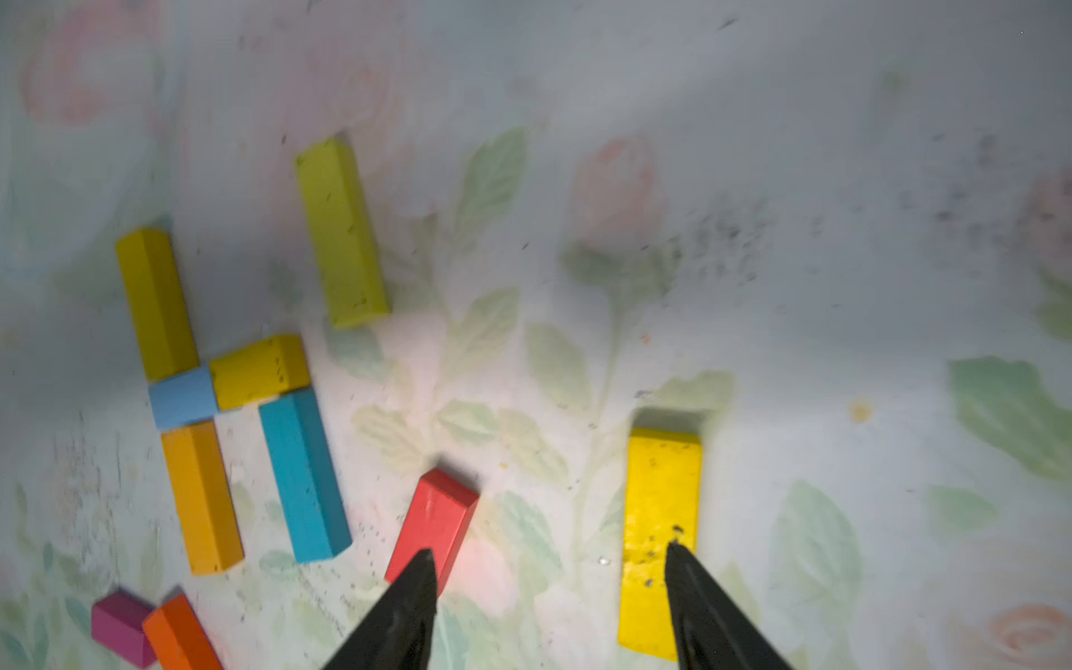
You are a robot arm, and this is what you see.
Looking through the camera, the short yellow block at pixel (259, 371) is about 8.6 in away.
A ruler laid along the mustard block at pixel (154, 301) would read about 3.6 in.
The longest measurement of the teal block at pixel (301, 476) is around 3.6 in.
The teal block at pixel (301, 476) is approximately 1.3 in in width.
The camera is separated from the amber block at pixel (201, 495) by 9.5 in.
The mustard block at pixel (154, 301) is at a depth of 9.5 in.
